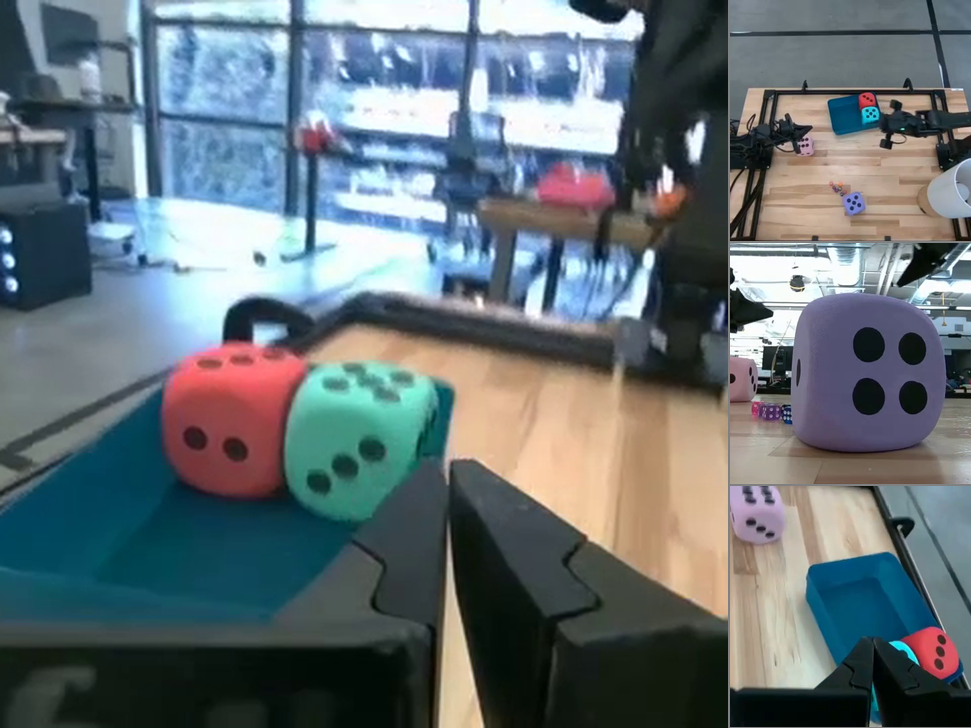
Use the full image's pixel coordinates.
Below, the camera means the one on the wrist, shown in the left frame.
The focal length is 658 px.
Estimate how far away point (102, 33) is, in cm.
416.2
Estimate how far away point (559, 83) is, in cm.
405.4
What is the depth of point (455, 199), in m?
4.347
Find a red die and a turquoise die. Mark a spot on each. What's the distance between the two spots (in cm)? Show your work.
Red die: at (227, 421), depth ≈ 39.6 cm
Turquoise die: at (356, 437), depth ≈ 38.3 cm
Offset across the image ≈ 7.9 cm
Depth offset = 39.6 - 38.3 = 1.3 cm
Total distance = √(offset across the image² + depth offset²) = √(7.9² + 1.3²) = 8.0 cm
